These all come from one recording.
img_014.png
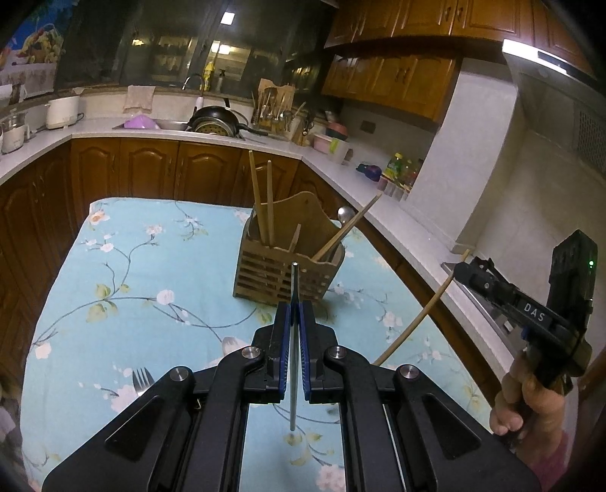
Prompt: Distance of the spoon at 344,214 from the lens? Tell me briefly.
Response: That's 36.9 cm.

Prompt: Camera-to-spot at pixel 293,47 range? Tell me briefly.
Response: I'd say 139.5 cm.

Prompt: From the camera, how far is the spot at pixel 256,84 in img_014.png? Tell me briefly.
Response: Around 151.1 cm.

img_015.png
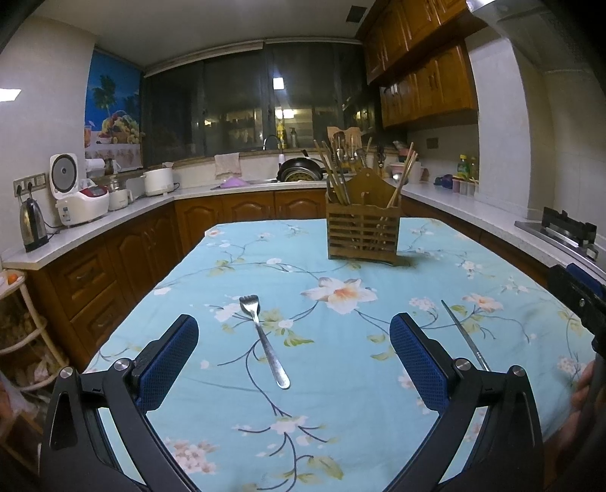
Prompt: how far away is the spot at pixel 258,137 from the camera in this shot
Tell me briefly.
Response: It's roughly 195.6 cm from the lens.

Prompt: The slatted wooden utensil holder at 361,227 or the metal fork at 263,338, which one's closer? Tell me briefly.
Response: The metal fork is closer to the camera.

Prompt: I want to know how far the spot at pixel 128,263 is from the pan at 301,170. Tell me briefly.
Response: Around 118.3 cm, point to point.

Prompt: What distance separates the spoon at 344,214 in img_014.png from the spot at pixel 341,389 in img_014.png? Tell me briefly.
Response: About 32.6 cm.

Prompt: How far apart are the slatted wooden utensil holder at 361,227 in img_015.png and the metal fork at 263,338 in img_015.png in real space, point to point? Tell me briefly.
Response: Straight line: 27.9 cm.

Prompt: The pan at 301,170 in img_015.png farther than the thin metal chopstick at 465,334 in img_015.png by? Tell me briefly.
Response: 126.8 cm behind.

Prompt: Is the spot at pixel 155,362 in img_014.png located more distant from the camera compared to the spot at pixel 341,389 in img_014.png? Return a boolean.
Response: true

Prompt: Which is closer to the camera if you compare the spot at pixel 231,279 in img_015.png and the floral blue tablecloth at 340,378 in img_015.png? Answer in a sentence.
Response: It looks like the floral blue tablecloth at 340,378 in img_015.png is nearer.

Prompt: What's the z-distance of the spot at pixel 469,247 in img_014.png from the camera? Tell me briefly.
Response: Maybe 83.7 cm.

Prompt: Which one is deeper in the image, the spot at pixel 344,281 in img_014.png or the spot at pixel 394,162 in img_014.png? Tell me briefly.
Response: Looks like the spot at pixel 394,162 in img_014.png.

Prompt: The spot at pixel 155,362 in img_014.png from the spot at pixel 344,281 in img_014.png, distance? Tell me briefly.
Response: Around 40.4 cm.

